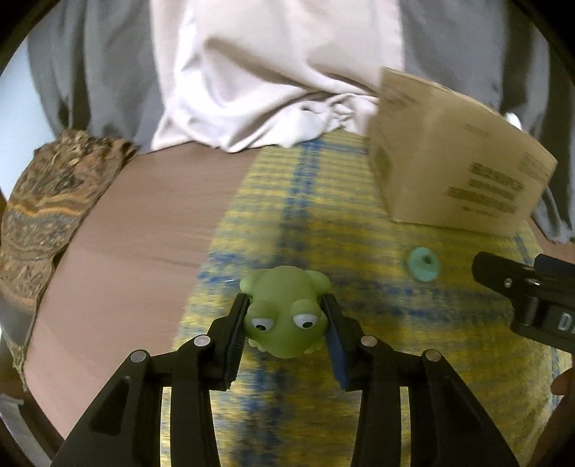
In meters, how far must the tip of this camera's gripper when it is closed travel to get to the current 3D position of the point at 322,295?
0.028

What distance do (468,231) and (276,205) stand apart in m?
0.247

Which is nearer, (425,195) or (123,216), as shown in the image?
(425,195)

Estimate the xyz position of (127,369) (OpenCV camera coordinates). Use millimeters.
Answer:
(-54, 43, 52)

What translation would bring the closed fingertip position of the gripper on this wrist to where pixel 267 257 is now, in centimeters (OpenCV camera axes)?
(-1.6, -2.3, 6.8)

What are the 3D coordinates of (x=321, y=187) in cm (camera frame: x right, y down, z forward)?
(4.4, -6.9, 26.5)

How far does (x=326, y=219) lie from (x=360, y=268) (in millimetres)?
67

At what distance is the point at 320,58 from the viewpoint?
275 mm

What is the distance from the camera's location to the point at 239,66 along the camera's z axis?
26.0 cm

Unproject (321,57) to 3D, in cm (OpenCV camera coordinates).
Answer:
(6.2, -31.5, 27.2)

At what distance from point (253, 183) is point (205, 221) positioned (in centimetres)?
8.2

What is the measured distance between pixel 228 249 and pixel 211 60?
27.6cm

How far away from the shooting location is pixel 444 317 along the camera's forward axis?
14.8 cm

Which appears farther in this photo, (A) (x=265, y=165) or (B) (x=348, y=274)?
(A) (x=265, y=165)

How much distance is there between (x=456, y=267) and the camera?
179 millimetres

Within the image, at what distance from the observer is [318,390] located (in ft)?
0.406

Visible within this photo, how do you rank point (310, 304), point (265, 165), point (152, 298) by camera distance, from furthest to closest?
point (265, 165) → point (152, 298) → point (310, 304)

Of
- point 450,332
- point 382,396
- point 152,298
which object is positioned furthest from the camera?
point 152,298

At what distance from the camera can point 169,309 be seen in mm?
170

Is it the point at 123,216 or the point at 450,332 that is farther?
the point at 123,216

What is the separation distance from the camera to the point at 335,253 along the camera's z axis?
0.199 metres

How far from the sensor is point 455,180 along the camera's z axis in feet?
0.529

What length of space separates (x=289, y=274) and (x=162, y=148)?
454mm

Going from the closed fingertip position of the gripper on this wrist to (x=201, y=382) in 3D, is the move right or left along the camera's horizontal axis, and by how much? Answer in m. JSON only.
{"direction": "left", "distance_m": 0.025}

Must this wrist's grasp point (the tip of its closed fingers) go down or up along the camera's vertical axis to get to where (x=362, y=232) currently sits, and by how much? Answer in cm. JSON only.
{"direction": "up", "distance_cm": 4.6}

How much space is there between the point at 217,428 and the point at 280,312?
106 mm

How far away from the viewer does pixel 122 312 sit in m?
0.165
